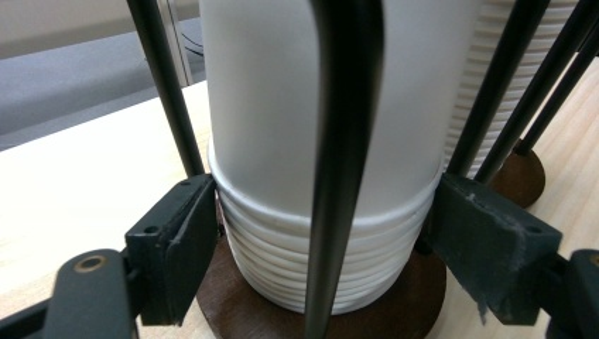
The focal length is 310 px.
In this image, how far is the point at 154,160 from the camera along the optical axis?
186 millimetres

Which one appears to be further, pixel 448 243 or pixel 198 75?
pixel 198 75

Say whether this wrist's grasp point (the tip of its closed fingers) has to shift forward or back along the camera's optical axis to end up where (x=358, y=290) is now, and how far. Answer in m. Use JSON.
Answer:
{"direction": "back", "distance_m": 0.021}

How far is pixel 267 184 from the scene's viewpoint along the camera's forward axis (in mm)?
65

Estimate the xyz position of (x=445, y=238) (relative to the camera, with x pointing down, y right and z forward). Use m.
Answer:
(0.019, 0.041, 0.086)

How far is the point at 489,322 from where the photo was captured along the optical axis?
118 millimetres

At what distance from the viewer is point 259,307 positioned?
4.29 inches

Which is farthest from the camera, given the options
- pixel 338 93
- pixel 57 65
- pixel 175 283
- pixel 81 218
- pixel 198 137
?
pixel 57 65

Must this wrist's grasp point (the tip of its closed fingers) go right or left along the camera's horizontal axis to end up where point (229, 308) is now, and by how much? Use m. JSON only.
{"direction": "left", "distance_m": 0.034}

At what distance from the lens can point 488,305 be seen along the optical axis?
0.071 metres

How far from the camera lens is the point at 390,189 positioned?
0.066 metres

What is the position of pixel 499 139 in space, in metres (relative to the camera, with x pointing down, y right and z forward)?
(-0.012, 0.080, 0.122)

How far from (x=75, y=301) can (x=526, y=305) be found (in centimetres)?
8.6

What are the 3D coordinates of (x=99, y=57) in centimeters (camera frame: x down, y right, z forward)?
(-71.1, -126.4, 192.0)

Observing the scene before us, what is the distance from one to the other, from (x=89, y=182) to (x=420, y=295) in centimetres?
17.6

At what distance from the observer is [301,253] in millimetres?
74

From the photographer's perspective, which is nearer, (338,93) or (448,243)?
(338,93)

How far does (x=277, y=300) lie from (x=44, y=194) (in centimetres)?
14.4

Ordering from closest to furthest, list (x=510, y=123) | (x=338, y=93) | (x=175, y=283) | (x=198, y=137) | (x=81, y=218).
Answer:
(x=338, y=93) → (x=175, y=283) → (x=510, y=123) → (x=81, y=218) → (x=198, y=137)

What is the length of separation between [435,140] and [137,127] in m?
0.204

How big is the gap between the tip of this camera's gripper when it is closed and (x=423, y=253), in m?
0.050

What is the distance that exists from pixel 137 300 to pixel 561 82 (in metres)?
0.200

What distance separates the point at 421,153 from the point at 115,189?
163mm

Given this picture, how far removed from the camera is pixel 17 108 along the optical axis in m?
1.489

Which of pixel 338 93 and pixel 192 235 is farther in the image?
pixel 192 235

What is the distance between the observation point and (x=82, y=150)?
0.191m

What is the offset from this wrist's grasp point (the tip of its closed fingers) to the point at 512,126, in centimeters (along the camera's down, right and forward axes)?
(-2.4, 7.1, 0.2)
